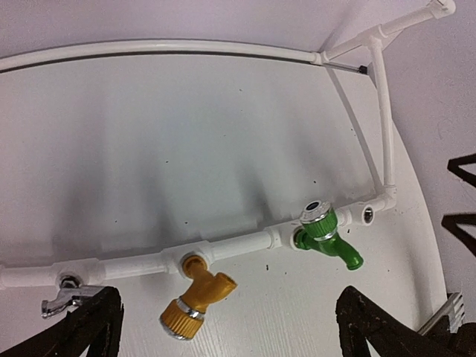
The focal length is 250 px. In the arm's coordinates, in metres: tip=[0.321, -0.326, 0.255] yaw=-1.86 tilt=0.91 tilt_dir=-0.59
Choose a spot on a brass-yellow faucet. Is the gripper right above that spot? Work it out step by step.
Brass-yellow faucet: pixel (182, 317)
Going straight down, the gripper lands at: (166, 284)
Error right in the image: about 0.003 m
Error up in the image: about -0.028 m
Image right, in the arm's axes = (cos(yaw), sin(yaw)) = (cos(-1.86), sin(-1.86)) = (-0.285, -0.958)
Image up, in the arm's axes = (-sin(yaw), cos(yaw)) = (0.958, -0.285)
Move = error right * image right + error up * image up = 0.003 * (-0.285, -0.958) + (-0.028) * (0.958, -0.285) = (-0.028, 0.005) m
New position = tip + move = (0.321, -0.326) + (-0.028, 0.005) = (0.293, -0.321) m
Distance to move = sqrt((-0.028)^2 + 0.005^2) = 0.028 m
Lined up (within 0.02 m)? 0.028 >= 0.02, so no
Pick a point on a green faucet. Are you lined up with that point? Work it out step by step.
Green faucet: pixel (317, 236)
Going straight down, the gripper lands at: (166, 284)
Error right in the image: about 0.141 m
Error up in the image: about 0.051 m
Image right, in the arm's axes = (cos(yaw), sin(yaw)) = (cos(-1.86), sin(-1.86)) = (-0.285, -0.958)
Image up, in the arm's axes = (-sin(yaw), cos(yaw)) = (0.958, -0.285)
Move = error right * image right + error up * image up = 0.141 * (-0.285, -0.958) + 0.051 * (0.958, -0.285) = (0.009, -0.150) m
New position = tip + move = (0.321, -0.326) + (0.009, -0.150) = (0.330, -0.476) m
Distance to move = sqrt(0.009^2 + (-0.150)^2) = 0.150 m
Lined up (within 0.02 m)? 0.150 >= 0.02, so no
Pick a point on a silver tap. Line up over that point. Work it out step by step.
Silver tap: pixel (73, 294)
Going straight down, the gripper lands at: (166, 284)
Error right in the image: about -0.108 m
Error up in the image: about -0.020 m
Image right, in the arm's axes = (cos(yaw), sin(yaw)) = (cos(-1.86), sin(-1.86)) = (-0.285, -0.958)
Image up, in the arm's axes = (-sin(yaw), cos(yaw)) = (0.958, -0.285)
Move = error right * image right + error up * image up = -0.108 * (-0.285, -0.958) + (-0.020) * (0.958, -0.285) = (0.012, 0.109) m
New position = tip + move = (0.321, -0.326) + (0.012, 0.109) = (0.333, -0.217) m
Distance to move = sqrt(0.012^2 + 0.109^2) = 0.110 m
Lined up already (within 0.02 m)? 0.110 >= 0.02, so no
